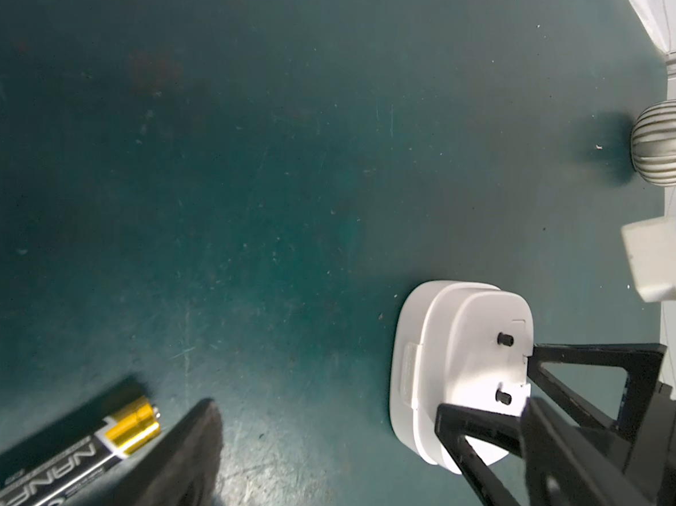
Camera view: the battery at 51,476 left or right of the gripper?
Left
